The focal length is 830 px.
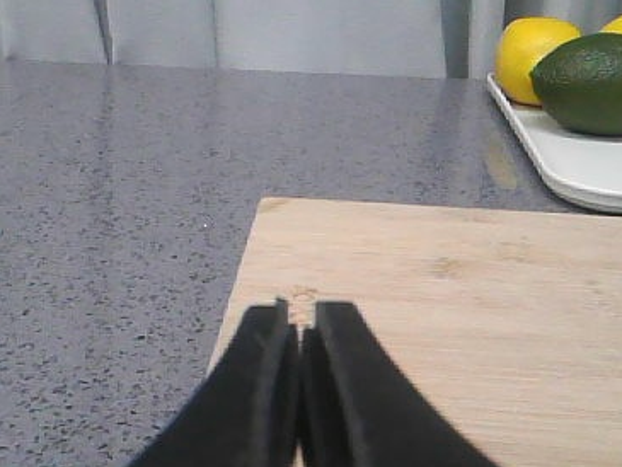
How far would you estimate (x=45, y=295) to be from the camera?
1.101ft

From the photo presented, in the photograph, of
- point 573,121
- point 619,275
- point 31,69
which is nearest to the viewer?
point 619,275

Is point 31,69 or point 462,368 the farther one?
point 31,69

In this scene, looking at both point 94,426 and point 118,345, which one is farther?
point 118,345

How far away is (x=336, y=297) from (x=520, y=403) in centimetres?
7.9

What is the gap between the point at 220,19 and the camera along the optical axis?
68.4cm

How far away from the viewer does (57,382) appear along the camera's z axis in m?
0.28

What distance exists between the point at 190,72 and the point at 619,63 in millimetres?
341

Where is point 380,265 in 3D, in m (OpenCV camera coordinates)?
(0.028, 0.012, 0.333)

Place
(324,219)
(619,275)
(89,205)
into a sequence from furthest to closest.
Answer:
1. (89,205)
2. (324,219)
3. (619,275)

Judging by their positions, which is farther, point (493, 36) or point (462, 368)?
point (493, 36)

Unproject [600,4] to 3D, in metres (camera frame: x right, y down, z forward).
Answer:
(0.250, -0.198, 0.714)

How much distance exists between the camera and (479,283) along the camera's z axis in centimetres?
32.1

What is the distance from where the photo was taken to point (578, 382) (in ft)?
0.87

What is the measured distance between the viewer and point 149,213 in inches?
16.26

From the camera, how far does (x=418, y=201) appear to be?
0.44 meters

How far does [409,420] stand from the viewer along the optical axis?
88mm

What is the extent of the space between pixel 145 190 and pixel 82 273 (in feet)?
0.32

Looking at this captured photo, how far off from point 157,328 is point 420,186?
19.3cm

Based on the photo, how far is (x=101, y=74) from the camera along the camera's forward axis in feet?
2.21

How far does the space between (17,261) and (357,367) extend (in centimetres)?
29.3

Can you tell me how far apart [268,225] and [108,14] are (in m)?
0.39

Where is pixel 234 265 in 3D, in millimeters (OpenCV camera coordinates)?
(-33, 14, 364)
